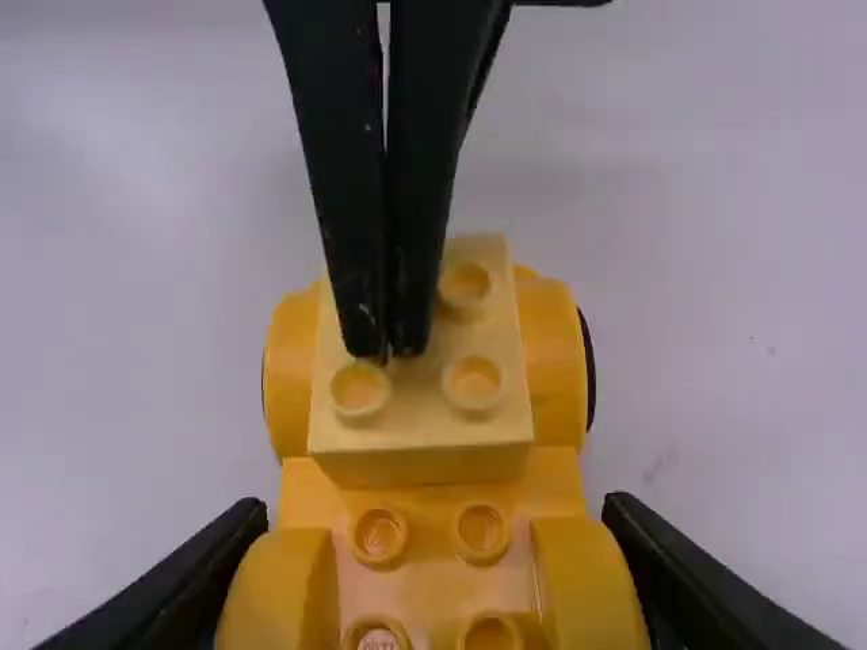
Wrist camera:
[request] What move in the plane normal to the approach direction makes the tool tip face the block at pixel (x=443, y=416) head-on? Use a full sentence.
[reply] The end effector points straight at the block at pixel (x=443, y=416) after shifting 0.1 centimetres right and 2.9 centimetres up.
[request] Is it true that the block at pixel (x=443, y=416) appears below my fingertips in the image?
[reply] No.
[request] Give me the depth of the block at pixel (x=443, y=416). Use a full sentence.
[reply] The block at pixel (x=443, y=416) appears at a camera distance of 7.6 centimetres.
